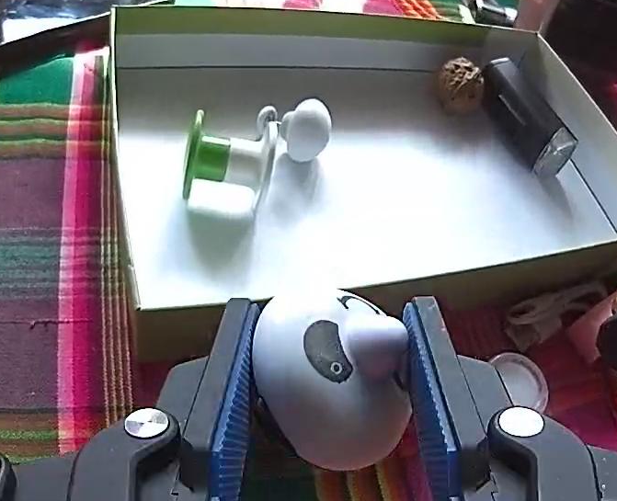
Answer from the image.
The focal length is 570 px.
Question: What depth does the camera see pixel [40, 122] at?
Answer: 217 millimeters

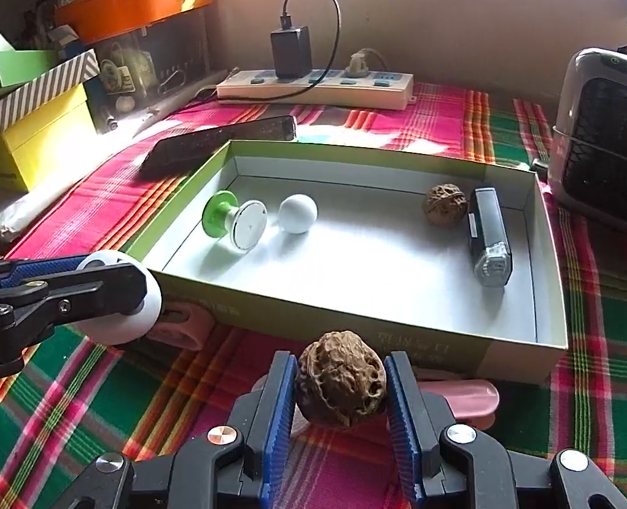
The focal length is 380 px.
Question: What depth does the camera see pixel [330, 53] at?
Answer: 545 millimeters

